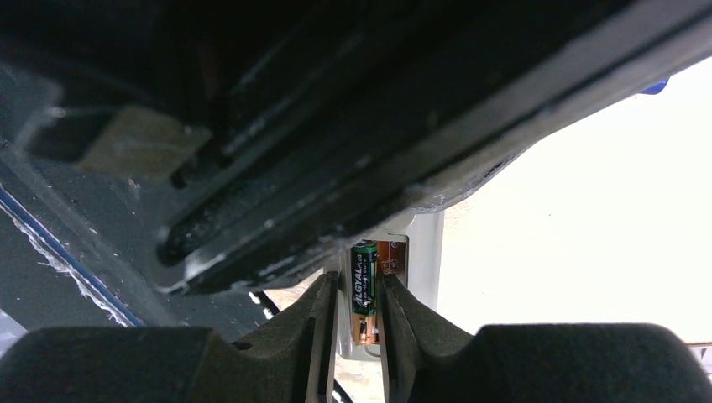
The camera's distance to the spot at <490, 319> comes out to 185 mm.
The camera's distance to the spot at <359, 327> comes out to 147 mm.
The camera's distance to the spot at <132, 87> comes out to 24 mm.
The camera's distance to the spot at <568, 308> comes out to 182 mm.
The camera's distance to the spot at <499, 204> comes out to 155 mm.
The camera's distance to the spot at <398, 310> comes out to 96 mm.
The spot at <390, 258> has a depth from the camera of 144 mm.
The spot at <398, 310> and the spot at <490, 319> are 110 mm apart.
